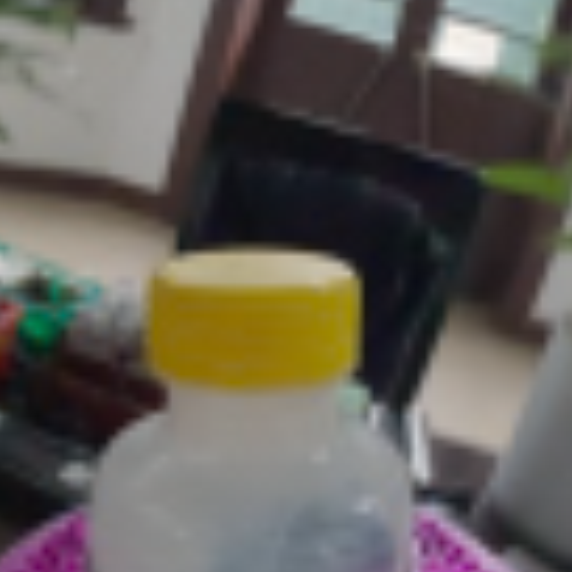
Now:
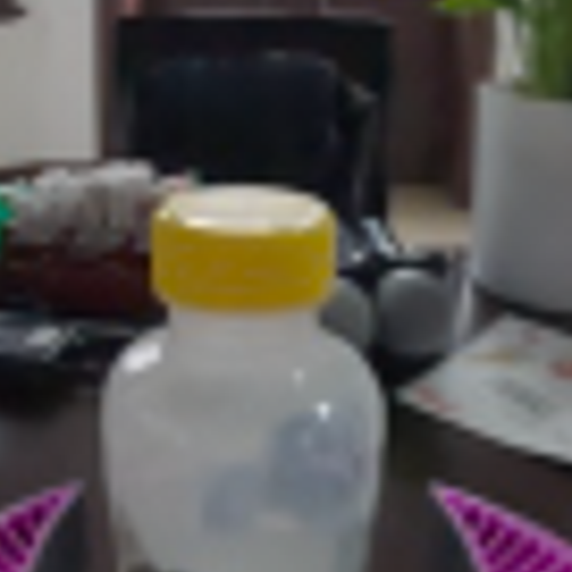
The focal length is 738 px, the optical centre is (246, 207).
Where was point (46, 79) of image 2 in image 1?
[134, 96]
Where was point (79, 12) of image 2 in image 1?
[185, 43]
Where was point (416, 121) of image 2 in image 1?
[479, 237]
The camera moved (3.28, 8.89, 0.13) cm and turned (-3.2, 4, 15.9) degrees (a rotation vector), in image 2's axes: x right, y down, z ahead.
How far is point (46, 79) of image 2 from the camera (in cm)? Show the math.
Same point in image 1: (134, 96)
Lens distortion: too large to triangulate
Depth ≈ 350.1 cm
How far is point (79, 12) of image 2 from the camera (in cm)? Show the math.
Same point in image 1: (185, 43)
Lens distortion: too large to triangulate
Depth ≈ 339.5 cm
